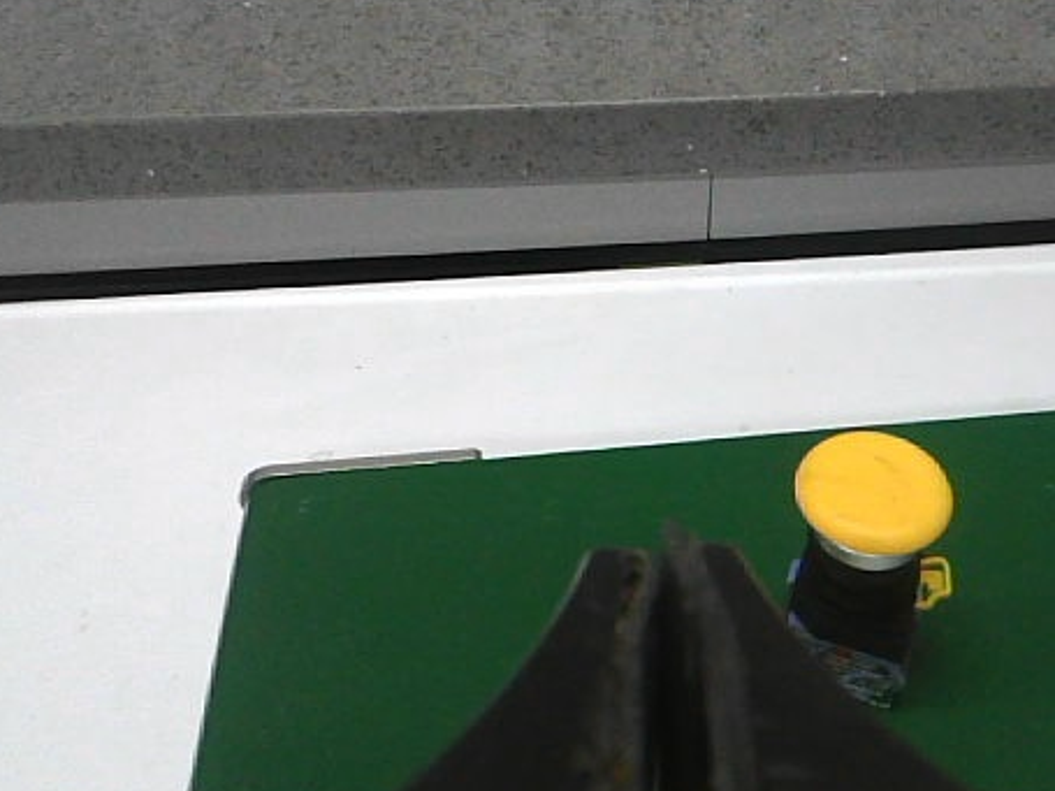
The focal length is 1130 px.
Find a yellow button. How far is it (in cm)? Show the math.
Position in the image: (870, 490)
Endpoints: (796, 492), (951, 492)
Size in pixels = 951 - 796 = 155 px
Actual size ≈ 3.6 cm
Distance = focal length · actual size / size in pixels = 1130 · 3.6 / 155 = 26.2 cm
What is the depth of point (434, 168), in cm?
53.0
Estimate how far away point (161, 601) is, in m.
0.426
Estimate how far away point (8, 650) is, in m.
0.410
